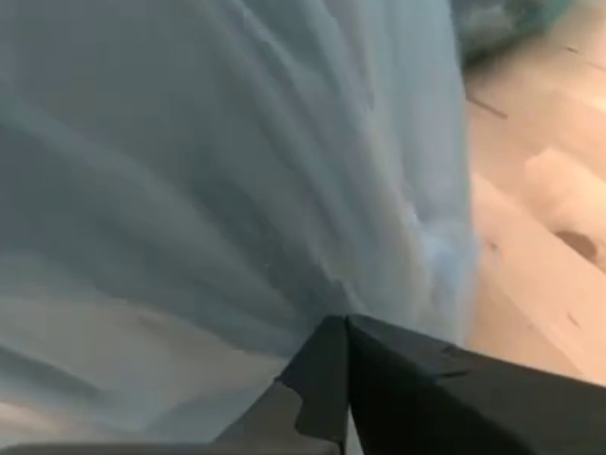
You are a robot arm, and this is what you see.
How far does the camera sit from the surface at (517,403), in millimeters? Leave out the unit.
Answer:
52
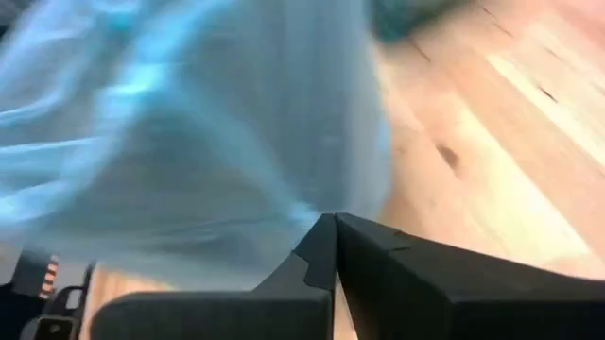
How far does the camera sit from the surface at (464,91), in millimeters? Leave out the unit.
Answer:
303
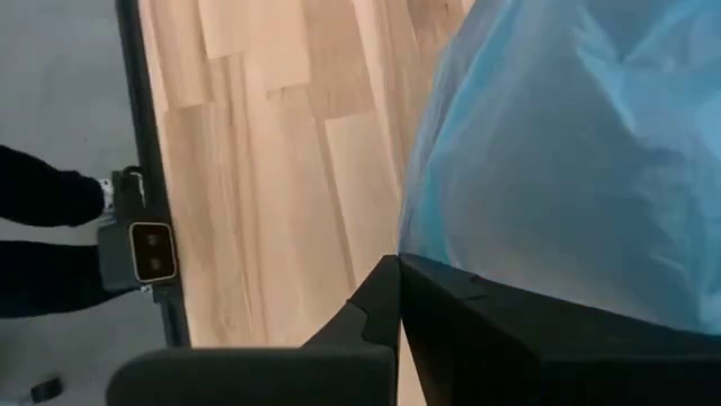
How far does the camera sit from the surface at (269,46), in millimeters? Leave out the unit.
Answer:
308
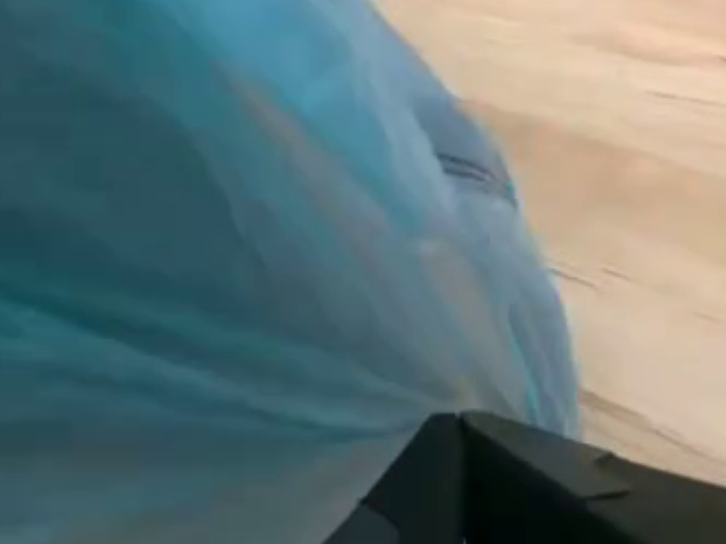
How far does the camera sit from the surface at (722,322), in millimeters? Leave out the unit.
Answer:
233
